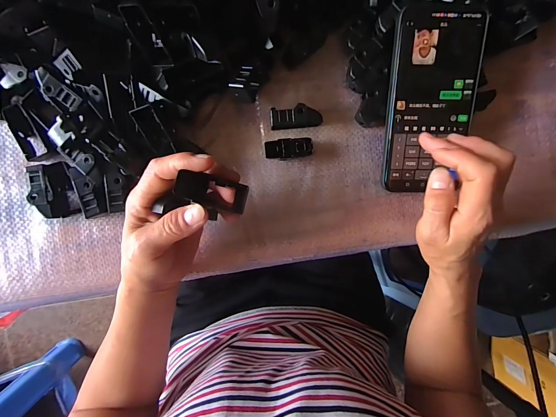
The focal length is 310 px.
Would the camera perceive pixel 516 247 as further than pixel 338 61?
Yes

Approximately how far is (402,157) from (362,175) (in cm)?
4.1

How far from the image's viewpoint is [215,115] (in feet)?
0.99

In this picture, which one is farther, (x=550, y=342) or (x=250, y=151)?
(x=550, y=342)

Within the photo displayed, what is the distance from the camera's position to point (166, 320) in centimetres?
30.2

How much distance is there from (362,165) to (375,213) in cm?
5.0

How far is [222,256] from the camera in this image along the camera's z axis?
1.007 feet

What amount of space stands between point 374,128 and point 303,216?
115 millimetres

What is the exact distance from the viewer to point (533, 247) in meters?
0.48

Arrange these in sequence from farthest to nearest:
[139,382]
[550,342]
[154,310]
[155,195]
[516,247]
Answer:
[550,342] → [516,247] → [139,382] → [154,310] → [155,195]

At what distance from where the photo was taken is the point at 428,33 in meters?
0.27

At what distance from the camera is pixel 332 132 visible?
12.28 inches

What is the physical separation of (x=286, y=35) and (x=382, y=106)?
11.3 centimetres

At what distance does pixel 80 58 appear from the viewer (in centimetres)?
24.5

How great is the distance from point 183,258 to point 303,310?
0.23m

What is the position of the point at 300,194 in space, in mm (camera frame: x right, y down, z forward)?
(22, -15, 310)

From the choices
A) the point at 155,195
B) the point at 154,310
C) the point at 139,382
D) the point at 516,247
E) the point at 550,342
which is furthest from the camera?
the point at 550,342

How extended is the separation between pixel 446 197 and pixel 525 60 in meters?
0.20

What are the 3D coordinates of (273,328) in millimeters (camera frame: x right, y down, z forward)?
(-6, 144, 370)

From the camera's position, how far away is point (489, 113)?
32.2 centimetres

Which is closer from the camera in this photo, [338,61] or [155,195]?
[155,195]

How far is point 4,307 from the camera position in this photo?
0.984 feet

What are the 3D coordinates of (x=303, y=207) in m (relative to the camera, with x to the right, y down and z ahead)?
(0.026, -0.001, 0.310)
